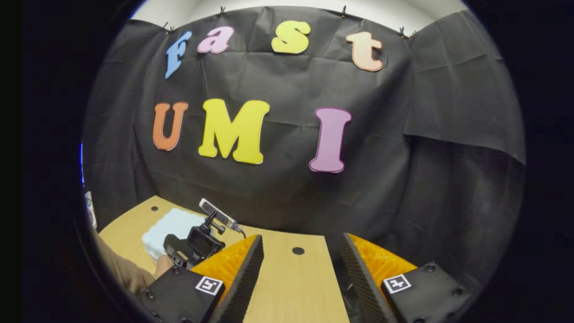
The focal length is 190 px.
Has pixel column 269, row 53 got more than 0.46m of space between it and the camera? Reply YES or NO.
YES.
What depth would a depth sensor at the camera report for pixel column 294, row 123? Answer in a sentence.
That's 0.851m.
distance camera pixel column 417, row 87
Answer in a sentence.
The depth is 0.812m.
How far into the scene is pixel column 426, row 73, counting from the camera? Tell me briefly.
Looks like 0.741m.
What's nearer the camera in this picture, pixel column 168, row 61 or pixel column 450, row 94? Tell me briefly.
Pixel column 450, row 94, by the look of it.
Pixel column 425, row 249 — depth? Answer in a sentence.
It's 0.686m away.
Can you estimate how far pixel column 168, row 61 is from pixel column 450, row 94? Tell me briefly.
About 1.636m, straight-line.
